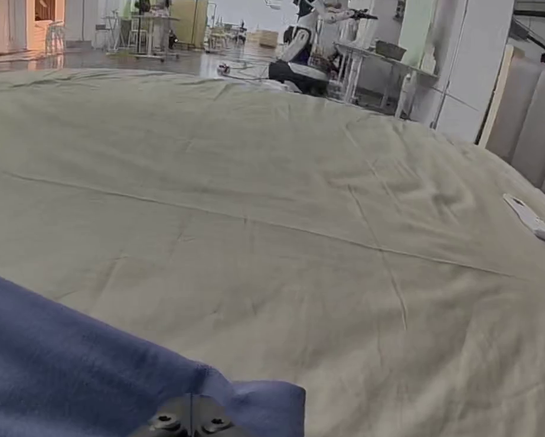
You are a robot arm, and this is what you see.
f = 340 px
From where this photo was taken, how far away is the spot at (447, 368)? Give it in cm. Just the number.
=> 19.0
Determine the distance from the spot at (256, 282) to the spot at (442, 104). Give it in cm. Just the number.
=> 368.1
How much farther from the camera is the spot at (289, 72) than the spot at (68, 163)? Give it in cm. Just the number.
=> 339.1
Camera distance of the spot at (442, 104)? Give it in cm. Just the number.
=> 317.0
